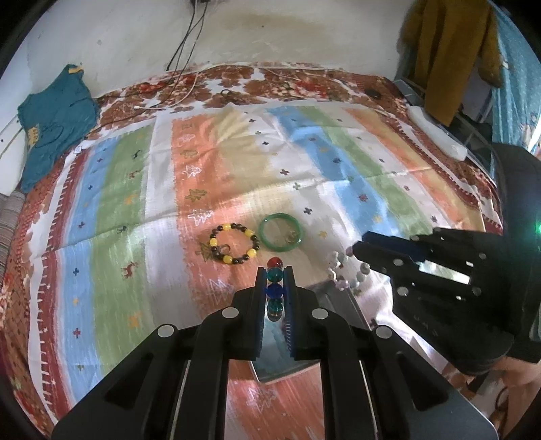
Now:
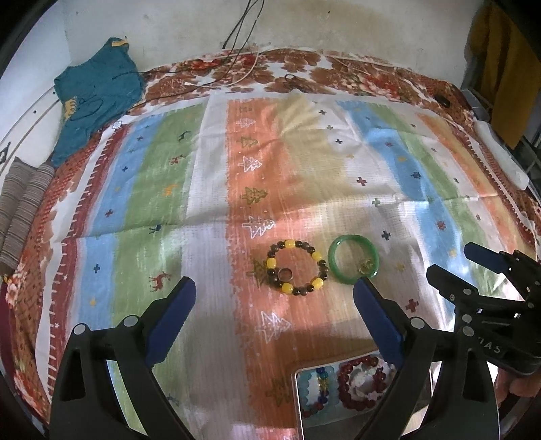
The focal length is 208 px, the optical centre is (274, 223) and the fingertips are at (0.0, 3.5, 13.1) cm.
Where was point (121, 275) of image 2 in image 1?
[97, 273]
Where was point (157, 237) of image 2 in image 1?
[124, 235]
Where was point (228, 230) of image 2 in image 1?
[177, 222]
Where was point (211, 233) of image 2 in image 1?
[165, 226]
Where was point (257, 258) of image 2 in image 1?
[203, 241]
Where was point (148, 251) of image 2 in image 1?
[118, 248]
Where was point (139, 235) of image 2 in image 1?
[109, 237]
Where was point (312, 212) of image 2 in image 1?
[242, 200]
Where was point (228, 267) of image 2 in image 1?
[180, 250]
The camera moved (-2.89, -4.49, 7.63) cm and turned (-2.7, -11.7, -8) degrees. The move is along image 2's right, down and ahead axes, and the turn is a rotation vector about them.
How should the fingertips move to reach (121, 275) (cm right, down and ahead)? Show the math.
Match in image 1: (97, 273)
Lens distortion: too large to triangulate
Depth ≈ 23.6 cm
Right of the camera ≈ -22.3 cm
Down from the camera ≈ 7.6 cm
Offset = (right, down, depth) − fingertips = (-22.3, 7.6, 23.6) − (0.0, 3.5, 13.1) = (-22.3, 4.1, 10.5) cm
If I closed now, would that point be between the fingertips? no
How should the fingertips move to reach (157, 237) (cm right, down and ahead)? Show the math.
Match in image 1: (124, 235)
Lens distortion: too large to triangulate
Depth ≈ 25.9 cm
Right of the camera ≈ -16.4 cm
Down from the camera ≈ 1.9 cm
Offset = (right, down, depth) − fingertips = (-16.4, 1.9, 25.9) − (0.0, 3.5, 13.1) = (-16.4, -1.6, 12.8) cm
If I closed now, would that point be between the fingertips? no
